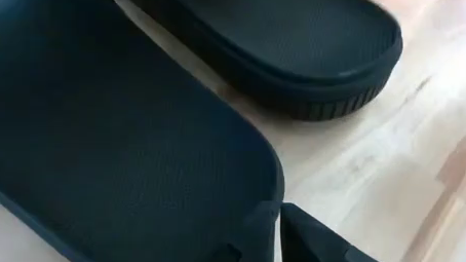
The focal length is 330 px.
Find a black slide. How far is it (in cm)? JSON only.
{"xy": [64, 113], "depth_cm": 13.1}
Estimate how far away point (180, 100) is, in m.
0.141
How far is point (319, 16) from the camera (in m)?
0.169
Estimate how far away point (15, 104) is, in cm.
13.0
